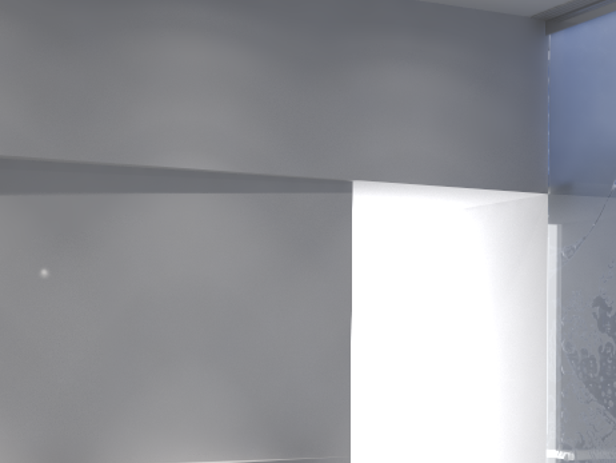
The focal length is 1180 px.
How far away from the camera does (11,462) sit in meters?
4.08

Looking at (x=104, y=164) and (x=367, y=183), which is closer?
(x=104, y=164)

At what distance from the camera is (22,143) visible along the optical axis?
4119 mm

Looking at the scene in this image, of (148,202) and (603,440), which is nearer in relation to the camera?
(148,202)

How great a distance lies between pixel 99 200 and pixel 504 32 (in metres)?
1.94

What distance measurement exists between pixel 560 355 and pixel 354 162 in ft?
4.01

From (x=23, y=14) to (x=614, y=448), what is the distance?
2.79 metres

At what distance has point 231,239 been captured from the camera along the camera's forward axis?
4533 millimetres

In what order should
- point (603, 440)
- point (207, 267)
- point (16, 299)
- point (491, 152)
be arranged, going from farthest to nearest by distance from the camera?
point (491, 152), point (603, 440), point (207, 267), point (16, 299)

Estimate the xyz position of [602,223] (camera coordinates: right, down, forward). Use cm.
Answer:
(118, -3, 487)

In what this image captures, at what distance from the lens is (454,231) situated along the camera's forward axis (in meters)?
5.85

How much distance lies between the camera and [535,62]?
17.2ft

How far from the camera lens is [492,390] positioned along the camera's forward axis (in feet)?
18.0

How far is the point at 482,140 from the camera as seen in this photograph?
5072 millimetres

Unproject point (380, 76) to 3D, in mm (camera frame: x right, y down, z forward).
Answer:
(287, -615, 4851)

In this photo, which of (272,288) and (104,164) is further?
(272,288)

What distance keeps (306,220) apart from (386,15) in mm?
905

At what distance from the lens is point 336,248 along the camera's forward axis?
15.5 feet

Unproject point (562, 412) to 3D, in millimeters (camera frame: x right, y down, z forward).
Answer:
(1066, 765, 5015)

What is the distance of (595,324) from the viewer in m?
4.87

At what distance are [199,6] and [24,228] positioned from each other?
1.07m

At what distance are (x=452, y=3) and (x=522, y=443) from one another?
75.8 inches

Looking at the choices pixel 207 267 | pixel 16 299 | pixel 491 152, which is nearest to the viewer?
pixel 16 299
